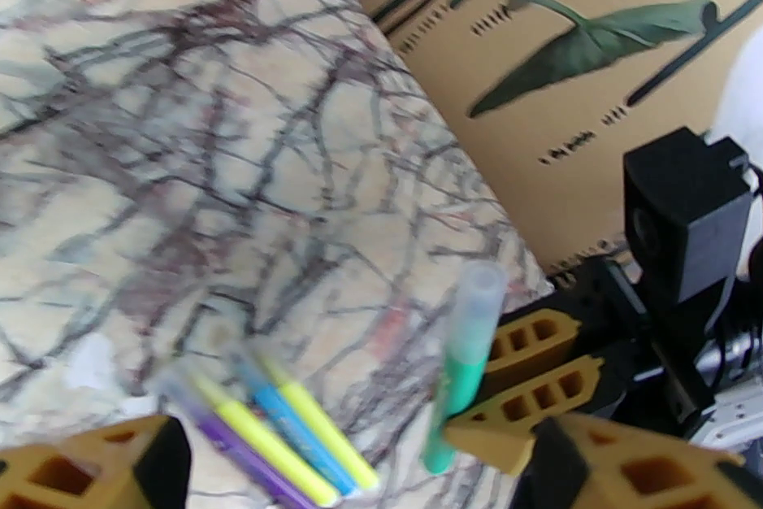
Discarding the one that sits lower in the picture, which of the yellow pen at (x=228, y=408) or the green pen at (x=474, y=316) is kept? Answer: the green pen
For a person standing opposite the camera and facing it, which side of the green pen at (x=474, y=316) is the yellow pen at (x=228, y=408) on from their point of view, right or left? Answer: right
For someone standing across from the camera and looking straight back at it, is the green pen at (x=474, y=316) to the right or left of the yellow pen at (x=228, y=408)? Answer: left
